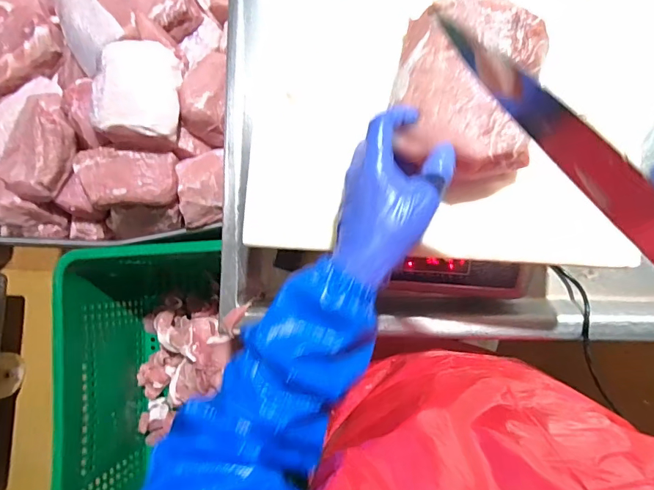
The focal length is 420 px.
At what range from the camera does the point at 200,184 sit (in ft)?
2.24

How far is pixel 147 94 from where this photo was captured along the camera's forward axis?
63.3 cm

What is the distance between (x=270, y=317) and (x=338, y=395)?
0.08 metres

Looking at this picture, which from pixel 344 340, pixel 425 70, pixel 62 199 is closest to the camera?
pixel 344 340

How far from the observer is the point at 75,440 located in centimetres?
67.9

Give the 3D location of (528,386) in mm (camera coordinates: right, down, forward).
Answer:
(159, 111, 334)

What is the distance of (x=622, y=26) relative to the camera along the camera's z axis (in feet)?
1.79

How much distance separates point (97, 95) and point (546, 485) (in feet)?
2.32

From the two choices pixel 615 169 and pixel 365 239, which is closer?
pixel 615 169

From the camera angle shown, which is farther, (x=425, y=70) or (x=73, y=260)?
(x=73, y=260)

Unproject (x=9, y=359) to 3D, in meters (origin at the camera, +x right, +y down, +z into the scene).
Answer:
(-1.019, 0.366, 1.362)

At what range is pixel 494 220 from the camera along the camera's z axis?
401mm

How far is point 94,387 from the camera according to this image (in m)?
0.73

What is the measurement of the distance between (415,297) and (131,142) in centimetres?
48.7

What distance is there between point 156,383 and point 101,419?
0.459ft

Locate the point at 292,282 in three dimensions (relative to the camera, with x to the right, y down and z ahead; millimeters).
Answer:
(-28, 30, 335)

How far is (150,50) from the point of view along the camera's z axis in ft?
2.10

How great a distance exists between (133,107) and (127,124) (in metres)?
0.03

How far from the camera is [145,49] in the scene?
63.6 cm

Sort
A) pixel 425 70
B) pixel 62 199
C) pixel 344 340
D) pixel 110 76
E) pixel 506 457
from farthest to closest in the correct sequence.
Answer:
pixel 62 199 > pixel 110 76 > pixel 425 70 > pixel 344 340 > pixel 506 457

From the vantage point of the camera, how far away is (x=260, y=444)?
30.7 cm

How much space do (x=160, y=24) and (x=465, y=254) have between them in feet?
2.03

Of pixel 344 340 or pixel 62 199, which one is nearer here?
pixel 344 340
